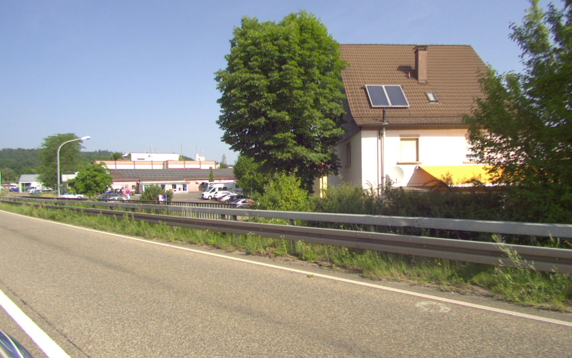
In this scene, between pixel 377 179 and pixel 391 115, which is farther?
pixel 391 115

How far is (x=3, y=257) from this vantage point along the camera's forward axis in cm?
868

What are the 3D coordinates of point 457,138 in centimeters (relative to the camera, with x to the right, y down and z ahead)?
(898, -207, 1784)

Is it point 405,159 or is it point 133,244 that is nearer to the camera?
point 133,244

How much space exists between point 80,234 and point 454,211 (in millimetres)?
13207

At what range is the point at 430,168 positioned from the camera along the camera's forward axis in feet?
58.3

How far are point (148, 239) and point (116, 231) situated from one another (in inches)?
102

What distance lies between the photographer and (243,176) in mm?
58065

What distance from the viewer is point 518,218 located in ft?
21.8

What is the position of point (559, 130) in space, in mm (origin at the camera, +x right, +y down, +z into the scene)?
(4769, -815, 5902)

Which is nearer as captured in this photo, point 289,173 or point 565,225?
point 565,225

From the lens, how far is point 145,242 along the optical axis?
10395mm

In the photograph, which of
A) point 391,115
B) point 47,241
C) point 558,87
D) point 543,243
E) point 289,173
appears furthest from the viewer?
point 289,173

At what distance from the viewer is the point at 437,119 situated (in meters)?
18.4

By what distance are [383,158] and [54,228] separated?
1586 cm

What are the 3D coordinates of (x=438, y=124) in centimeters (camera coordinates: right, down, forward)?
(806, -278, 1798)

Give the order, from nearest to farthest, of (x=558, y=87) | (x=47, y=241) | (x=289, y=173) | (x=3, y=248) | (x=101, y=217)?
(x=558, y=87) → (x=3, y=248) → (x=47, y=241) → (x=101, y=217) → (x=289, y=173)

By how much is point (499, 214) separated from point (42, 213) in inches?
872

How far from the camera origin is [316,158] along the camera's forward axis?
63.2ft

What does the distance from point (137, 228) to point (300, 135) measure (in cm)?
893

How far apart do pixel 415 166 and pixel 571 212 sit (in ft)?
41.0

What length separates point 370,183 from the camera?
57.9 feet

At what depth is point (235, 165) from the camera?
6039 centimetres
